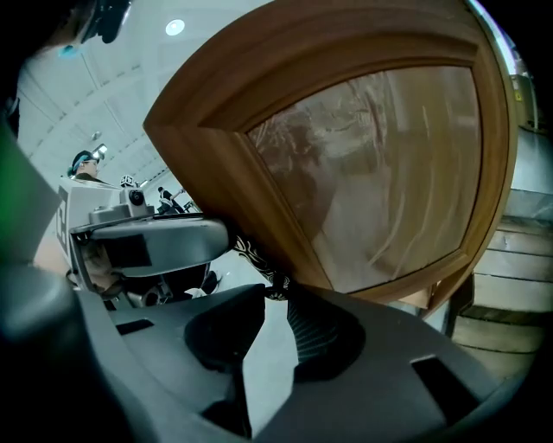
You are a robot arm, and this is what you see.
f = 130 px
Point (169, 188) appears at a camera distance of 14.4 feet.
